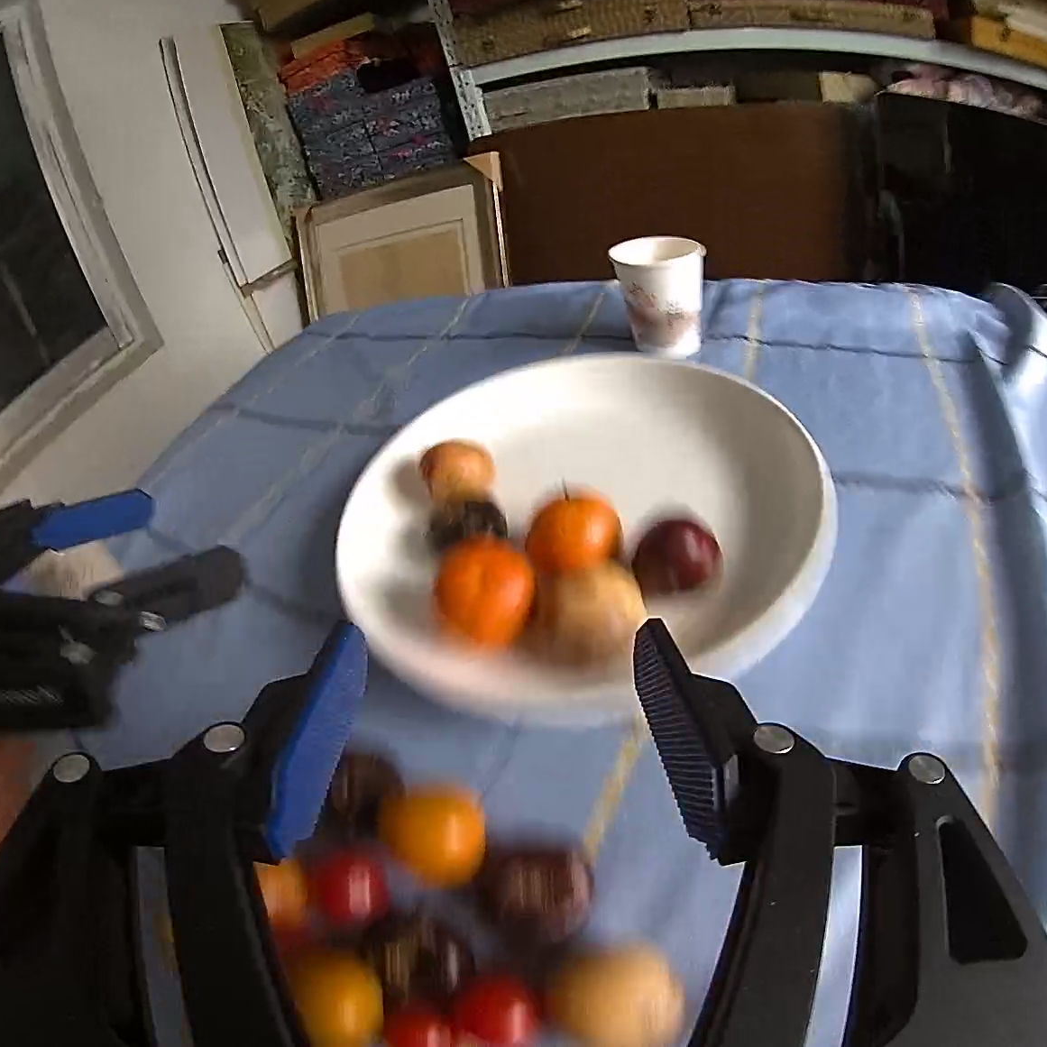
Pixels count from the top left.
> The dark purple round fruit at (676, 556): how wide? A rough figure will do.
4 cm
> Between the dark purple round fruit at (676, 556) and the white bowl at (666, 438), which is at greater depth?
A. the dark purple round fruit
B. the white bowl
B
